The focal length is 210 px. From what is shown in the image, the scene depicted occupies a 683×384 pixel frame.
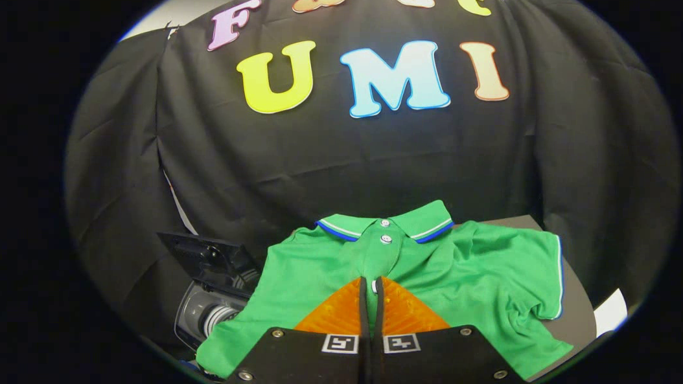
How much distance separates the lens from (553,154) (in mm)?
454

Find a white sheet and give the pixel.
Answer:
(610, 311)

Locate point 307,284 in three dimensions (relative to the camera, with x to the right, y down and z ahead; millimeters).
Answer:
(-41, 117, 213)

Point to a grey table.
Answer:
(577, 311)

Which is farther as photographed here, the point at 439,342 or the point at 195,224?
the point at 195,224

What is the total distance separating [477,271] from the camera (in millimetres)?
174

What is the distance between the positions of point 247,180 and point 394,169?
0.588 meters

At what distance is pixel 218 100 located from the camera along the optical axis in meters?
0.682

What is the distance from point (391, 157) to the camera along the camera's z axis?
2.411 ft

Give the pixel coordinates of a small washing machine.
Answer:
(211,318)

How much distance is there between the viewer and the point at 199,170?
0.772 metres

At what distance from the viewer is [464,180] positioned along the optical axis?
28.05 inches

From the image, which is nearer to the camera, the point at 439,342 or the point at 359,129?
the point at 439,342

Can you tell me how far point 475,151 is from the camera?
2.143 feet

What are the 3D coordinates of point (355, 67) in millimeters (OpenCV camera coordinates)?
(29, -498, 624)

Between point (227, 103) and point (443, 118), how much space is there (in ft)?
2.724

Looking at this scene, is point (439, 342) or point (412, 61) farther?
point (412, 61)

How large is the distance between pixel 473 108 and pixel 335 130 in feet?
1.665

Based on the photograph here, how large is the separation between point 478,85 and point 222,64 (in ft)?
3.332

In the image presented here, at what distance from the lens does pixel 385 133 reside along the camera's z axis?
704 millimetres

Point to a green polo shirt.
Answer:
(474,279)
